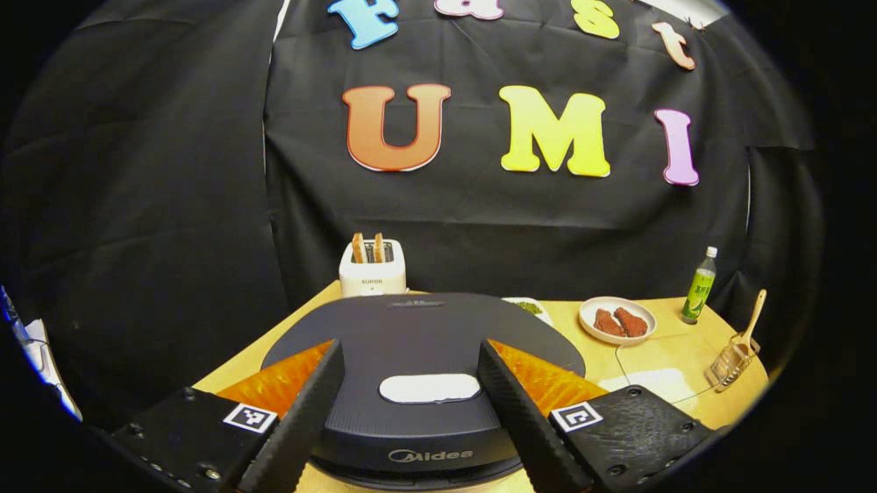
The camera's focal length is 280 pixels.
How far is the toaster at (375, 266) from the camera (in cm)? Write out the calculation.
Physical span ≈ 11.2 cm
Endpoints: (339, 269), (404, 265)
Span in pixels = √((404 - 339)² + (269 - 265)²) = 65 px
Depth = focal length · physical span / span in pixels = 280 · 11.2 / 65 = 48.2 cm
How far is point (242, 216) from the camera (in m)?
0.700
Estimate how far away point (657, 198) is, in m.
0.599
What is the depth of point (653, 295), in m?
0.641
